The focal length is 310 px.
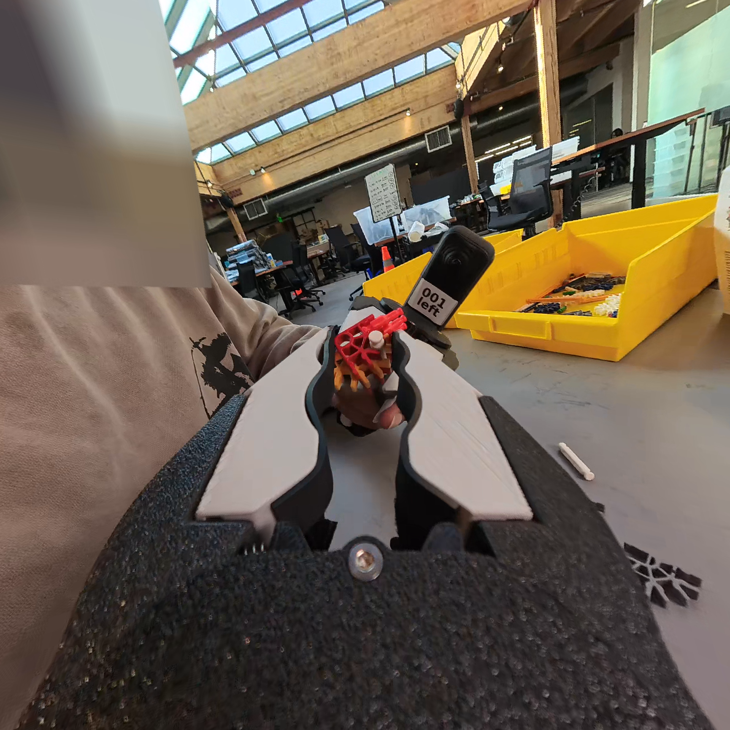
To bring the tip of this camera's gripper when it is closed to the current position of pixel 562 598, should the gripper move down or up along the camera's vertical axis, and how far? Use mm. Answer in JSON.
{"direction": "down", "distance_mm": 53}

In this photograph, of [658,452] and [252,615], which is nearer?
[252,615]

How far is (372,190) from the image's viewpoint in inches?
87.15

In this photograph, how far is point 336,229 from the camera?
14.219ft

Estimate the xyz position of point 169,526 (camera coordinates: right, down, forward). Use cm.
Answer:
(-3.8, 3.2, 6.0)

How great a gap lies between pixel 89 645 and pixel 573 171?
4.285 meters

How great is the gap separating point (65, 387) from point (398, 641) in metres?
0.245

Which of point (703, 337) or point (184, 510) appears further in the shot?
point (703, 337)

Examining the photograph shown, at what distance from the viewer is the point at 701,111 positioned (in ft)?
7.603

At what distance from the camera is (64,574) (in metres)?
0.162

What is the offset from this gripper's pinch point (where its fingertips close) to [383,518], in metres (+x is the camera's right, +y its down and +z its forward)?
(0.014, 0.129, 0.077)

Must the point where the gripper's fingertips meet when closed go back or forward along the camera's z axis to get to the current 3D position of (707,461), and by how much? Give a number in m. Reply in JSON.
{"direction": "forward", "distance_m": 0.042}

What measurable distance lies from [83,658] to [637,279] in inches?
14.95

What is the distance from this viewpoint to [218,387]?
0.320m

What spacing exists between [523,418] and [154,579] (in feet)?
0.951

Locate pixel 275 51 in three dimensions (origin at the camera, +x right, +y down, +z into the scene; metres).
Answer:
(-1.405, -4.946, 4.826)

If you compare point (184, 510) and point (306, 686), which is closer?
point (306, 686)

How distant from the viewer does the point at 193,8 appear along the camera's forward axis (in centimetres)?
393.8

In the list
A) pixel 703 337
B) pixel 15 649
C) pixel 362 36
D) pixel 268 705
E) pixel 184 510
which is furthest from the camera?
pixel 362 36

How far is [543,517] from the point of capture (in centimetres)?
6.2

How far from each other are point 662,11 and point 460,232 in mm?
6744

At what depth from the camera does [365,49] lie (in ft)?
13.019

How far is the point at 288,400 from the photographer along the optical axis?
9.3 centimetres

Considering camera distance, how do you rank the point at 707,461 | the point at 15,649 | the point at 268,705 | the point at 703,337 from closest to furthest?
the point at 268,705 < the point at 15,649 < the point at 707,461 < the point at 703,337

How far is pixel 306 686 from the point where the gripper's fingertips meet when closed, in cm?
12.6

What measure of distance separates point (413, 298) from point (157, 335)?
236 mm

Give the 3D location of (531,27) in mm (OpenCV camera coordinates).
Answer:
(2626, -5309, 4824)
